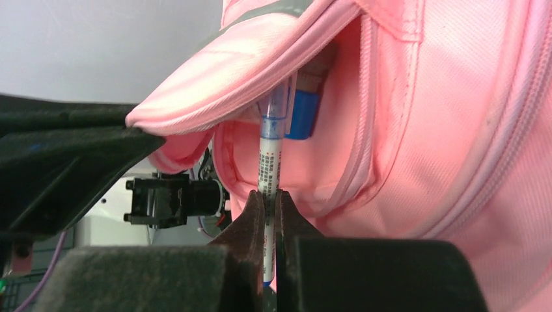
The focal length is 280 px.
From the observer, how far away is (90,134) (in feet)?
0.403

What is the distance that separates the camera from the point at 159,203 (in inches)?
15.65

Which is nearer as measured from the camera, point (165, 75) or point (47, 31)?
point (47, 31)

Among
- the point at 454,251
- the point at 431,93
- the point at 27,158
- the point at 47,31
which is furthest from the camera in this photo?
the point at 47,31

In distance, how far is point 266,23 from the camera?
111 mm

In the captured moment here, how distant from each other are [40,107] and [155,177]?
0.998 feet

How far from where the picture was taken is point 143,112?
0.124m

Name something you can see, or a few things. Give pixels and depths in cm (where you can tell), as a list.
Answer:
- bag [455, 129]
- pen [269, 156]: 13.1 cm

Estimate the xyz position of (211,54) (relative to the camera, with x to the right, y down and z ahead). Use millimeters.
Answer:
(-28, -45, 120)

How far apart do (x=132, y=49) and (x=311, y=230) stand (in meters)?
0.603

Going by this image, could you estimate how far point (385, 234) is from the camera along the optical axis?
0.118 meters

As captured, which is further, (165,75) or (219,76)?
(165,75)

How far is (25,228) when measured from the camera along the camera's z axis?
5.21 inches

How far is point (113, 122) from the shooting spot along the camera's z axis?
130 mm

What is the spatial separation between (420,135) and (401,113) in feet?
0.033

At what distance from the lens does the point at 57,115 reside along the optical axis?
12.1cm

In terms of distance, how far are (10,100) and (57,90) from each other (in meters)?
0.554

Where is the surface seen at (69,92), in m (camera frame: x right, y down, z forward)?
(-0.420, -0.135, 0.565)
